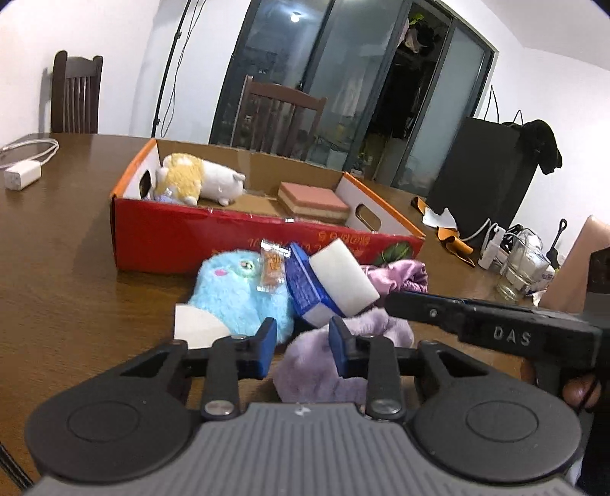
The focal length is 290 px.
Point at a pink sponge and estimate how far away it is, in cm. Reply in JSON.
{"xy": [313, 200], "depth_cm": 41.9}
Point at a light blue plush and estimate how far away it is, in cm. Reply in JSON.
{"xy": [236, 290], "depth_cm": 20.2}
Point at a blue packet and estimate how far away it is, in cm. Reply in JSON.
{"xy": [301, 284], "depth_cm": 21.7}
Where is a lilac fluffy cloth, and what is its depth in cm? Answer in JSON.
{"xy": [324, 366], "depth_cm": 15.0}
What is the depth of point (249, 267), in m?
0.222
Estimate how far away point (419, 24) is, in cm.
213.4
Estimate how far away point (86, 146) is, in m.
0.450
